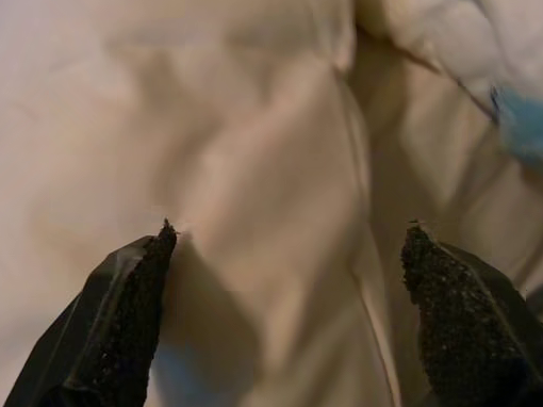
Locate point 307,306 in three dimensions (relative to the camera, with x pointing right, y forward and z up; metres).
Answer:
(0.009, 0.115, -0.027)

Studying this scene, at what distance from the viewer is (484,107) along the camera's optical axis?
0.847 ft

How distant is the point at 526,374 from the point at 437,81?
9.10 inches

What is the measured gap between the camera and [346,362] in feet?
0.396

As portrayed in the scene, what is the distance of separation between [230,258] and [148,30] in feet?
0.273

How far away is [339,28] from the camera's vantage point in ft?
0.625

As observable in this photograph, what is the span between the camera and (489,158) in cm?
28.2

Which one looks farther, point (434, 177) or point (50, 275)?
point (434, 177)

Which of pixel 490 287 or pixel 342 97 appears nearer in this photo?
pixel 490 287

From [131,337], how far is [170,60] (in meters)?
0.091

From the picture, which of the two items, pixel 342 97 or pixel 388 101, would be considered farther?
pixel 388 101

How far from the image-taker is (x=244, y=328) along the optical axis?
0.108 metres

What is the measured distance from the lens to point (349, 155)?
0.500 ft

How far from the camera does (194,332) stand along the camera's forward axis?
0.107 metres

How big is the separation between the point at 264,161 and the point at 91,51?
0.068 m

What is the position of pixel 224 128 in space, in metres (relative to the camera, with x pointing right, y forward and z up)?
(-0.015, 0.133, 0.023)

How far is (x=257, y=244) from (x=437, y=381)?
0.054 m

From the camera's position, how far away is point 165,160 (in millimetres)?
123

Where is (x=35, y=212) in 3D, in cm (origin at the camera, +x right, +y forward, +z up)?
(-6.8, 12.0, -0.3)

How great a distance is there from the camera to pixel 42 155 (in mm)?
128

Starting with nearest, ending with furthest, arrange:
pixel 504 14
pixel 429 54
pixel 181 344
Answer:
pixel 181 344 < pixel 504 14 < pixel 429 54

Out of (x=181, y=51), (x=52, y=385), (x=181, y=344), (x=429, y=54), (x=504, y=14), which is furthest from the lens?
(x=429, y=54)

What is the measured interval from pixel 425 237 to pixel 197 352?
6.3cm
